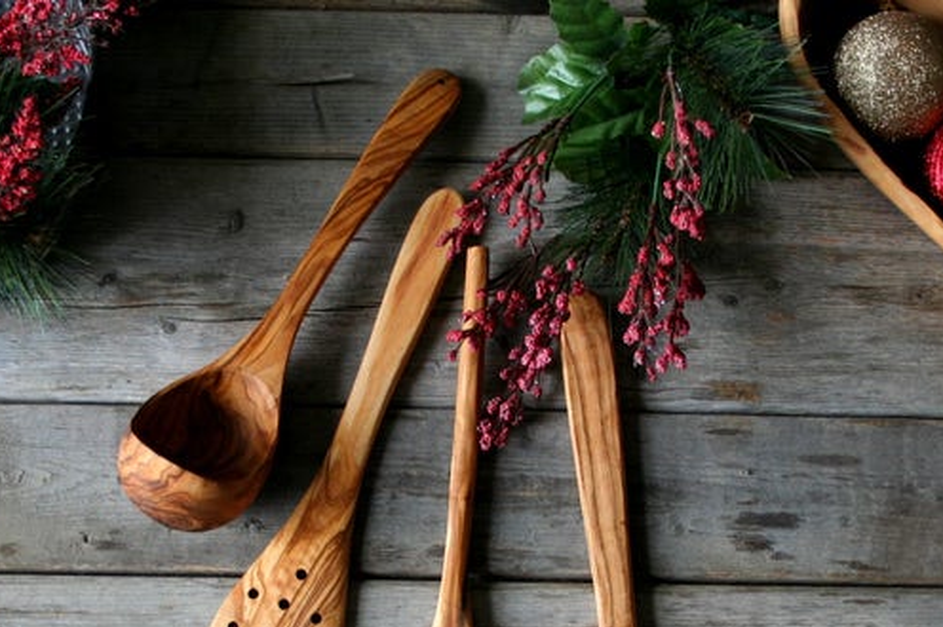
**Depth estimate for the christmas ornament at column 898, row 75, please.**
~37.3 inches.

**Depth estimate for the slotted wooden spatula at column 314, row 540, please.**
~38.1 inches.

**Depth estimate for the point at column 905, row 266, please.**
~39.4 inches.

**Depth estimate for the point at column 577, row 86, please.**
~37.9 inches.

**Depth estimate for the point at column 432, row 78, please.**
~39.2 inches.

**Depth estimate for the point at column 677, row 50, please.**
~37.2 inches.

